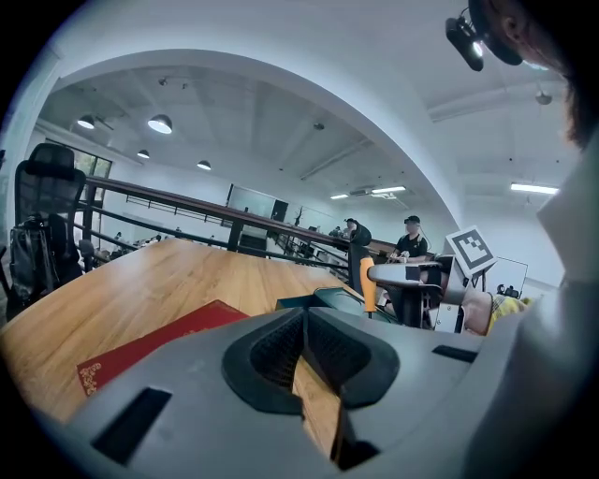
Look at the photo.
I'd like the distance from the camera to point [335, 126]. About 2.627 m from the camera.
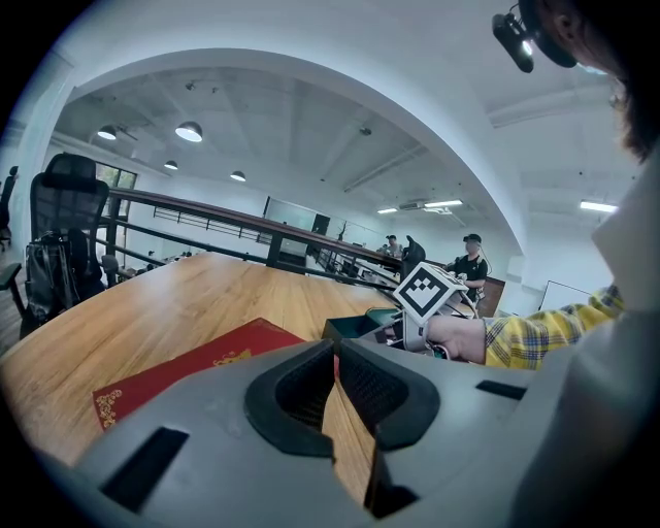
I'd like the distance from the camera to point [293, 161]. About 4.604 m from the camera.
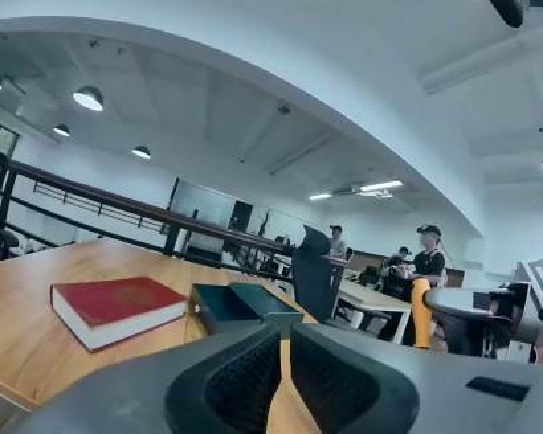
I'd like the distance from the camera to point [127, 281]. About 0.436 m from the camera.
